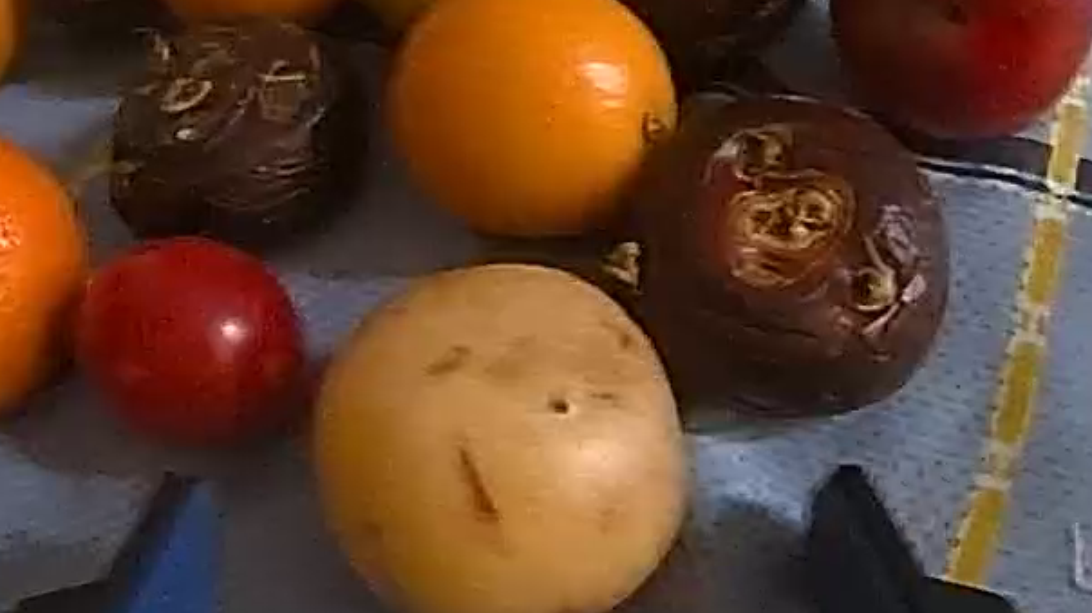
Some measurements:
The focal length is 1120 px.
Prompt: To shift the view from the dark wrinkled fruit located at <787, 268> toward the pale yellow fruit located at <496, 440>, should the camera pan right or left?
Response: left

Prompt: From the camera's view, would pushing the dark wrinkled fruit located at <787, 268> on its right side make it slide toward the pale yellow fruit located at <496, 440>?
Response: yes

